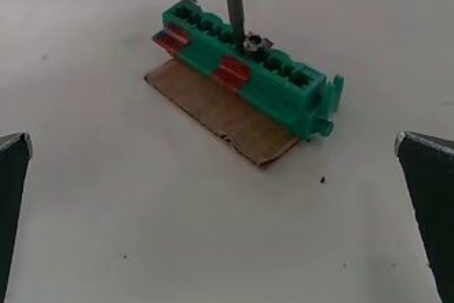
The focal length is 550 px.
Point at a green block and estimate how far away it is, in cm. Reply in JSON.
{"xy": [290, 91], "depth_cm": 12.0}
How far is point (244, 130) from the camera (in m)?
0.129
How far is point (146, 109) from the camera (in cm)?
13.9
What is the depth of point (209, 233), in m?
0.114
